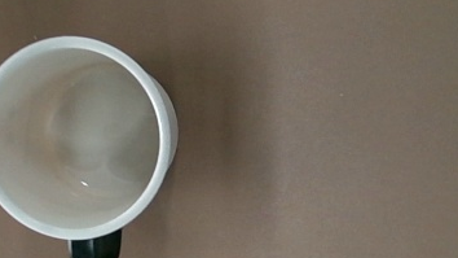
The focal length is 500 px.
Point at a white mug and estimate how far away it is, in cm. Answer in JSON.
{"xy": [75, 129], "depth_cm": 31.9}
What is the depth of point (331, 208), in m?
0.310
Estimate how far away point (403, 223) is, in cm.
30.8
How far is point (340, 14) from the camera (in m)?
0.298
